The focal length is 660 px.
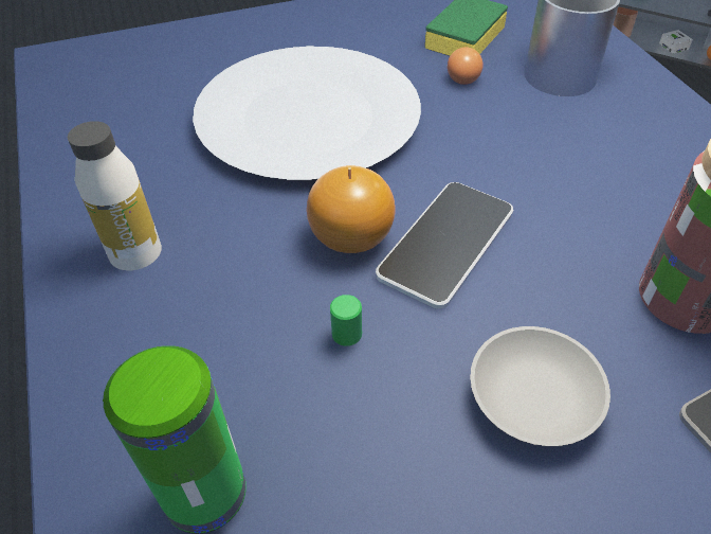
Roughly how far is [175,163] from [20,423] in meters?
1.062

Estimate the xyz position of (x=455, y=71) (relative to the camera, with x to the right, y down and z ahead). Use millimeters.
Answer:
(110, -215, 722)

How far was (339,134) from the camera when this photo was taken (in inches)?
26.78

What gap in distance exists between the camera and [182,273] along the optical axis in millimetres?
562

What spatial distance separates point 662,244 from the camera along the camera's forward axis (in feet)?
1.598

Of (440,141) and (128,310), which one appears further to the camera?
(440,141)

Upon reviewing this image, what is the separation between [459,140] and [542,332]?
26.1 centimetres

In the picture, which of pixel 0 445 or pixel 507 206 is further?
pixel 0 445

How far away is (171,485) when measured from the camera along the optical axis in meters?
0.360

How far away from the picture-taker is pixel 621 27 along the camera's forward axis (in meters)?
2.444

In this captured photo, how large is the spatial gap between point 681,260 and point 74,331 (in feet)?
1.515

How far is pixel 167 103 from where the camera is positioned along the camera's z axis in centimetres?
72.8

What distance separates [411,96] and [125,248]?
1.105 ft

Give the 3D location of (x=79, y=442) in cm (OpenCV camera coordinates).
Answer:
(-18.9, 12.0, 46.0)

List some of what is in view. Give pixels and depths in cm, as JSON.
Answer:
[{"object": "can", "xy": [177, 435], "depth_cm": 32.5}, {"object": "sponge", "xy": [466, 25], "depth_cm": 77.4}, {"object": "cylinder", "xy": [346, 320], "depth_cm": 48.3}, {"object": "bowl", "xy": [540, 386], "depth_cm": 47.7}]

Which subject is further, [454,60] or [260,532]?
[454,60]

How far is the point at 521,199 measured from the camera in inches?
24.23

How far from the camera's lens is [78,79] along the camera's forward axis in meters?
0.760
